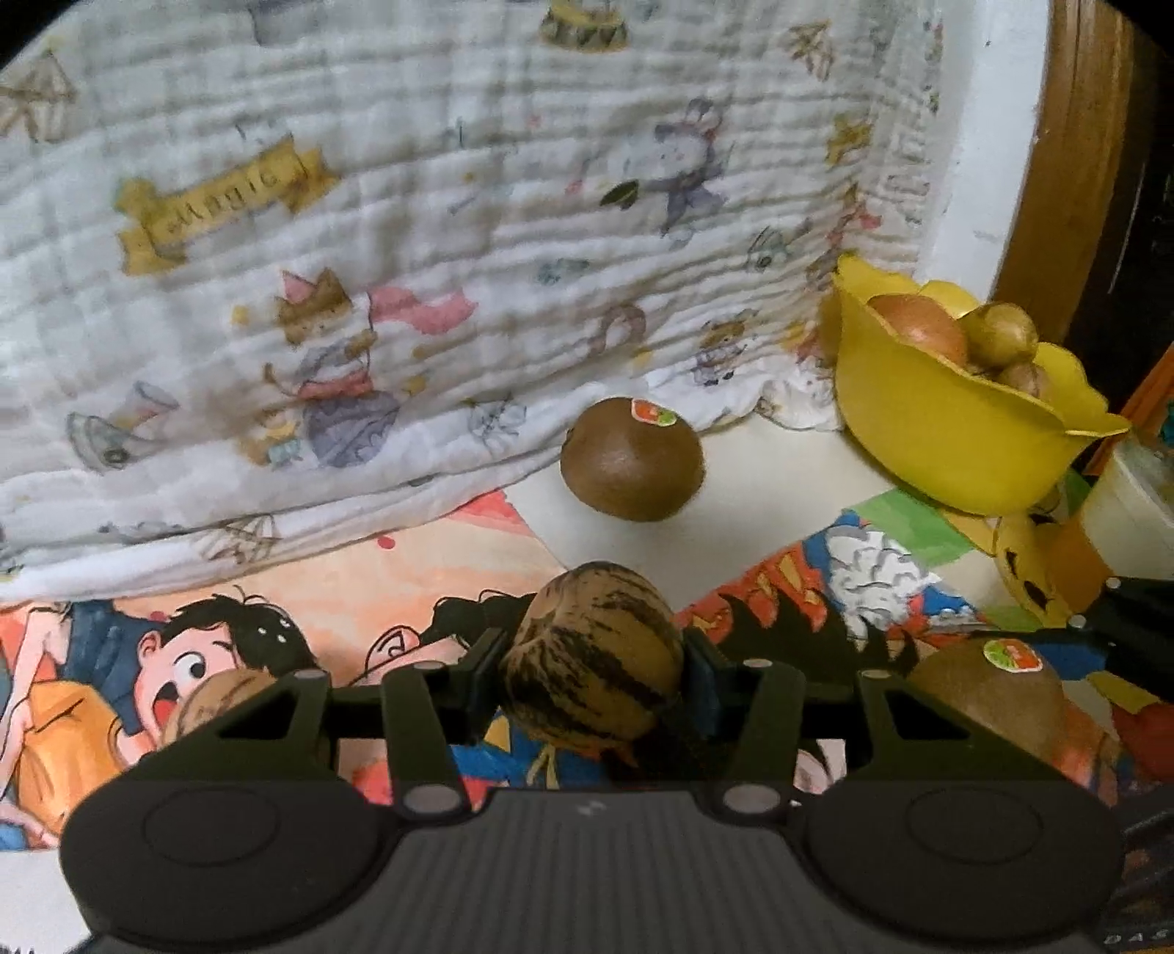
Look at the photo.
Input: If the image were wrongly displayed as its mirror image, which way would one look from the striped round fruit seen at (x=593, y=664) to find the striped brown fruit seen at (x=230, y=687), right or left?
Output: right
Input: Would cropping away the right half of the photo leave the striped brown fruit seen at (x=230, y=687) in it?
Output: yes
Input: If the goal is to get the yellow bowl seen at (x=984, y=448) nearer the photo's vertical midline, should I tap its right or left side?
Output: right
